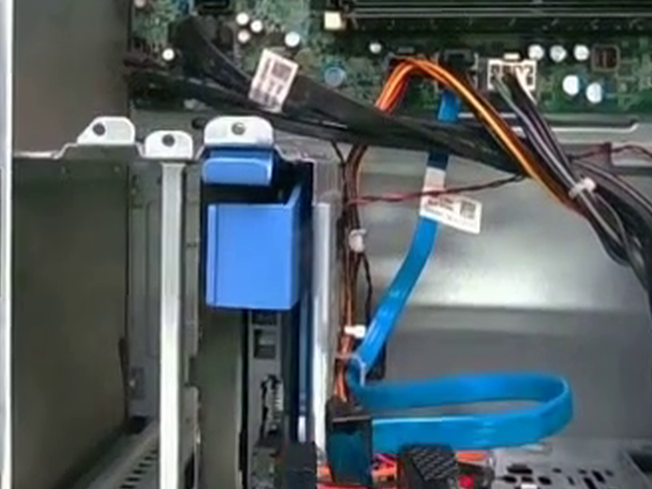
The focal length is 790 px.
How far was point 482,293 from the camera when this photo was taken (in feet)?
1.159

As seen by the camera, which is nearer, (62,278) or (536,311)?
(62,278)

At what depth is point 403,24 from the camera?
12.06 inches

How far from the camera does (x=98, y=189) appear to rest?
0.314 metres

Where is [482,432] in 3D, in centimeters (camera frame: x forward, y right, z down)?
(20.7, 4.0, 4.8)

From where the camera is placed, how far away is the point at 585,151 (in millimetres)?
328

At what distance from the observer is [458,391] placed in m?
0.239

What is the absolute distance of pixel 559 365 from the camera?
353 millimetres

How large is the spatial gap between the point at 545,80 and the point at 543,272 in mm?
85

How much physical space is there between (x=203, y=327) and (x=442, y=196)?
117mm

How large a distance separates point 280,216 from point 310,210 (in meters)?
0.014

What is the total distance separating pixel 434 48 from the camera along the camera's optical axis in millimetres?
321

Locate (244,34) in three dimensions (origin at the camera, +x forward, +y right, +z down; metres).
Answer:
(0.323, -0.034, -0.088)

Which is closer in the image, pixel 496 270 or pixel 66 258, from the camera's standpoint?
pixel 66 258

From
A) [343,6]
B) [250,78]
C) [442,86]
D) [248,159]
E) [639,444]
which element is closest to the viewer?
[248,159]

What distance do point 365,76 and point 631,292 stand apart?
14.9cm

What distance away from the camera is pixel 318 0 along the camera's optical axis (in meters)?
0.312

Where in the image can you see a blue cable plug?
[351,446]
